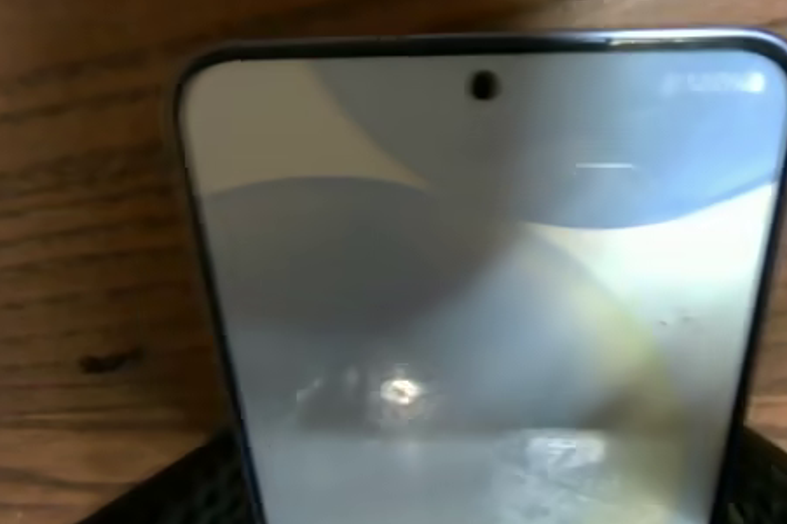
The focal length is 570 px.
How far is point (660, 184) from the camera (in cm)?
6.7
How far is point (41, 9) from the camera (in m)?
0.069
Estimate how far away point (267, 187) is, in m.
0.069
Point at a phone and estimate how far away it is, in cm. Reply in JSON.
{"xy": [489, 203], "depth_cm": 6.9}
